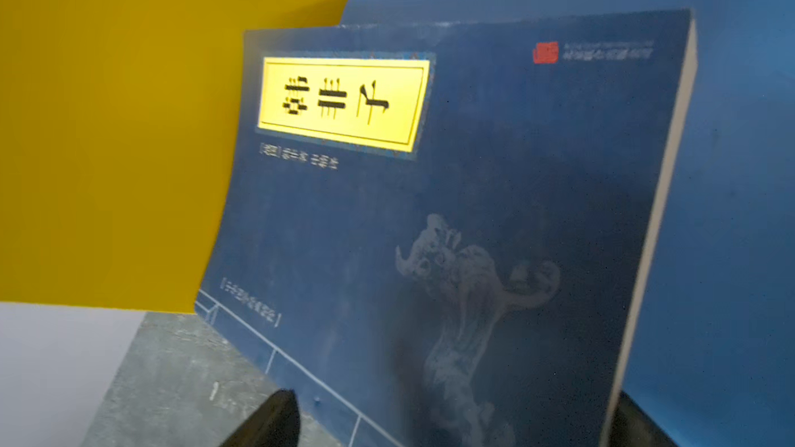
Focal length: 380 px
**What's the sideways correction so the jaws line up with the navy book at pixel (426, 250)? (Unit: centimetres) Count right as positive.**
-0.4

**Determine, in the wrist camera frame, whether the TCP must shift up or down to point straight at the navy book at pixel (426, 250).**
up

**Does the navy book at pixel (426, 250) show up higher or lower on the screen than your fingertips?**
higher

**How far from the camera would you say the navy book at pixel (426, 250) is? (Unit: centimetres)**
11.6

